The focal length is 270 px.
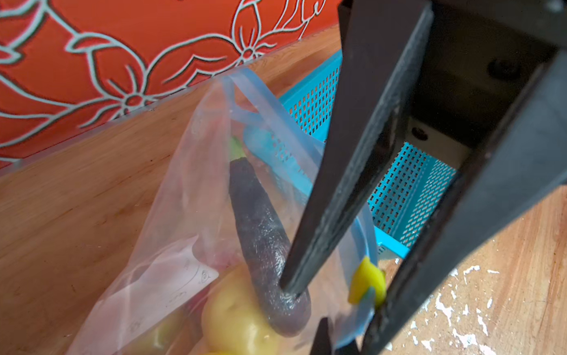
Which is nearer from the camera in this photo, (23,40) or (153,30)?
(23,40)

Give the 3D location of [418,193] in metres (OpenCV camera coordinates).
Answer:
(0.228, 0.025, 0.424)

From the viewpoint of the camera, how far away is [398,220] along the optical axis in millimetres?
399

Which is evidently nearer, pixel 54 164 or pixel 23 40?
pixel 23 40

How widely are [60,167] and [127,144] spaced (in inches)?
3.10

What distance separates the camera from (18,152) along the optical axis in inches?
17.38

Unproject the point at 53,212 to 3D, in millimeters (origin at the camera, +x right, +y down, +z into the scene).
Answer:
(-271, 39, 389)

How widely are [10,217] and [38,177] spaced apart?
0.053 metres

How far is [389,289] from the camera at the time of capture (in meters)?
0.065

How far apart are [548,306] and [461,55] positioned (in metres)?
0.472

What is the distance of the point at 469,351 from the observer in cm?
30.6

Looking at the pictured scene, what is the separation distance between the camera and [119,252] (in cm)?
36.5

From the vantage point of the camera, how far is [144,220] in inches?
15.29

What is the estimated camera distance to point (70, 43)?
1.322 ft

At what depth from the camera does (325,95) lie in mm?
447

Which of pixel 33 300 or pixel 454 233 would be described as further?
pixel 33 300

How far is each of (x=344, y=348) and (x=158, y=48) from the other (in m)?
0.510
